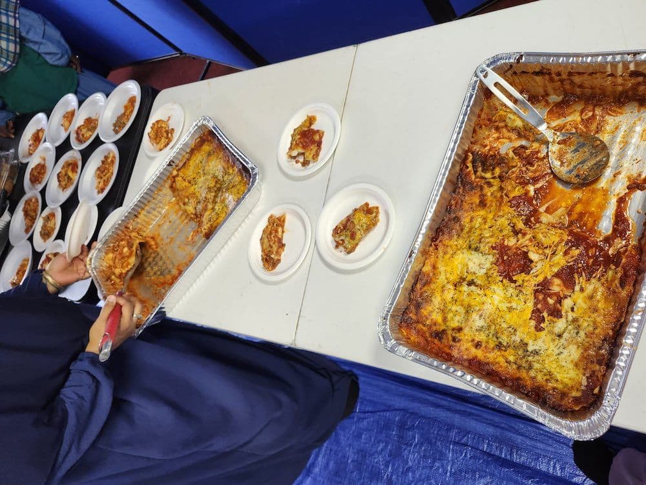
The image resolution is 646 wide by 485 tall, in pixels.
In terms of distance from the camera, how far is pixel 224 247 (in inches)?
73.5

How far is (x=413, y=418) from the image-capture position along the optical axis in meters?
1.97

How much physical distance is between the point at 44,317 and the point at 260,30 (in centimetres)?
227

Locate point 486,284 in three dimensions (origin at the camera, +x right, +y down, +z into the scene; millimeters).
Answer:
(471, 122, 1234)

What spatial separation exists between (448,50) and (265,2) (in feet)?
5.02

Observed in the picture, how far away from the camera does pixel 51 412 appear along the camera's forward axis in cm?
118

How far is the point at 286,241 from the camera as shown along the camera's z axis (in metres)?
1.70

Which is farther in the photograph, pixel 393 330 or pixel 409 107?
pixel 409 107

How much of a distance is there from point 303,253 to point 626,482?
1.27m

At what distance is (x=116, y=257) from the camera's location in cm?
191

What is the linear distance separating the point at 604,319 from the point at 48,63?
373cm

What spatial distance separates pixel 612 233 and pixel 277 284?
1.10 meters

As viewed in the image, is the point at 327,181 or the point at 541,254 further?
the point at 327,181

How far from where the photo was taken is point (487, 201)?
128 cm

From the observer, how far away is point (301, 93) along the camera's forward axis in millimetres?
1856

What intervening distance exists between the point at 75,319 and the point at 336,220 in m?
1.01

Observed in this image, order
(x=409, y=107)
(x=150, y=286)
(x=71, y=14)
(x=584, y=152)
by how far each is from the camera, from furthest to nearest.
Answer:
1. (x=71, y=14)
2. (x=150, y=286)
3. (x=409, y=107)
4. (x=584, y=152)

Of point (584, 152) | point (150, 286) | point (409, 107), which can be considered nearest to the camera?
point (584, 152)

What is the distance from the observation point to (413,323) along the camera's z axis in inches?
50.4

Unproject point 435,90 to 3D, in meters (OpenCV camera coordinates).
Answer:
(0.40, -0.54, 1.51)

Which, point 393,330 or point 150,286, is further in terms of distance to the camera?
point 150,286

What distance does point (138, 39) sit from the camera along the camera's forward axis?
12.2 ft

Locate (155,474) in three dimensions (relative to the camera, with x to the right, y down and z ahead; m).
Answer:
(-0.55, 0.76, 1.40)
